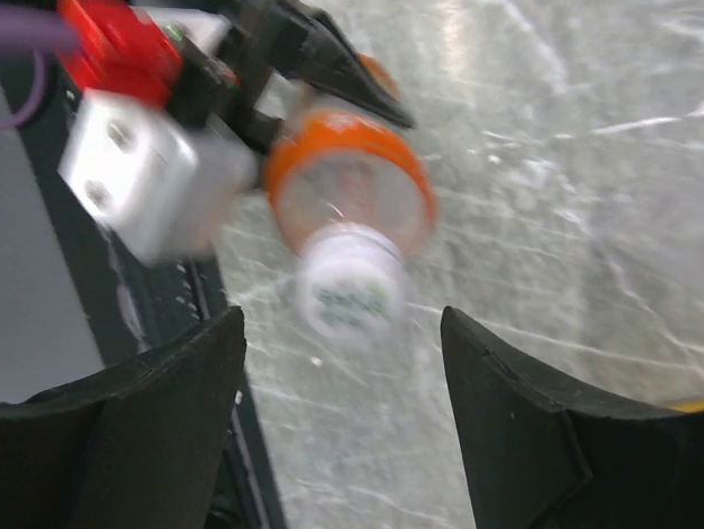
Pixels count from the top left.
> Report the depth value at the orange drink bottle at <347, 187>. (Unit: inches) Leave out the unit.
5.8
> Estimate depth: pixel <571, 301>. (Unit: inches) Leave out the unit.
15.1
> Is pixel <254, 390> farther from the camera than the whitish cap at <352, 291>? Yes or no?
yes
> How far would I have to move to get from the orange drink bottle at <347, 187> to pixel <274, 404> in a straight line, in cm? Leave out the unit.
35.4
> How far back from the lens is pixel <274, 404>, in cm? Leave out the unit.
45.0
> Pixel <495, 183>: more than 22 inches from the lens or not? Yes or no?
no
